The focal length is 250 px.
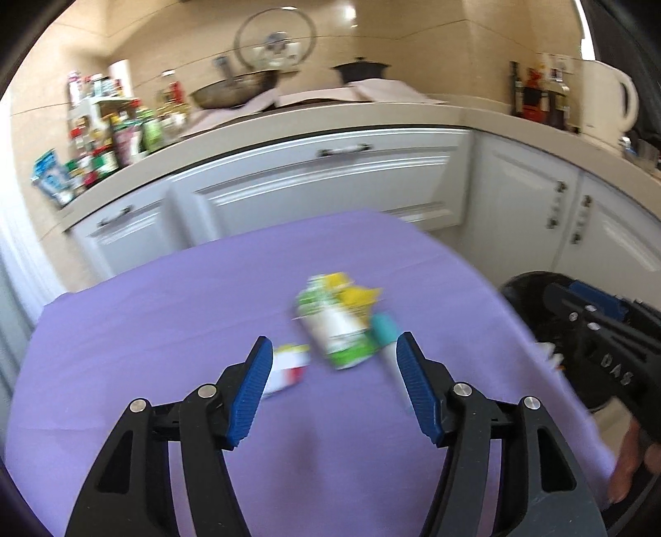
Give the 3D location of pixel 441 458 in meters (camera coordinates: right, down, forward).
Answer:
(0.069, 0.116, 0.121)

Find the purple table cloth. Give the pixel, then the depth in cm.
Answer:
(166, 322), 24.1 cm

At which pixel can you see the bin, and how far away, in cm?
[533,296], 35.1 cm

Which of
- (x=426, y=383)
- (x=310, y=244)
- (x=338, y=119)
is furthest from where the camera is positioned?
(x=338, y=119)

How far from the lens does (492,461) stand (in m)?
0.11

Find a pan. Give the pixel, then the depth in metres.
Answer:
(236,88), 0.523 metres

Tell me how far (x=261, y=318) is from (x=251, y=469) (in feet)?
0.47

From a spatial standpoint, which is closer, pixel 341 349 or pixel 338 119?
pixel 341 349

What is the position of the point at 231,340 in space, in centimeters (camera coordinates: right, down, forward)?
(-9.5, 5.9, 21.8)

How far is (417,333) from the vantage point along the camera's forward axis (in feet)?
0.67

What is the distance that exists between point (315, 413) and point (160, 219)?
1.940ft

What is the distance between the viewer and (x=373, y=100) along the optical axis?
49.7 cm

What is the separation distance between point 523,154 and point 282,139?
57.7 centimetres

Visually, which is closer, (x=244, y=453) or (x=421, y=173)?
(x=244, y=453)

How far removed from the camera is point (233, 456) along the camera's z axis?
13.4 centimetres

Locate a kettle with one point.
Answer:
[607,98]

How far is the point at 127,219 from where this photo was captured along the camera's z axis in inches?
18.64

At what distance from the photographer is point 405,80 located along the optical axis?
0.88 meters

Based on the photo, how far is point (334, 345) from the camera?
0.608 feet

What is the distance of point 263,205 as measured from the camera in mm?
534

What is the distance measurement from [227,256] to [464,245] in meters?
0.77
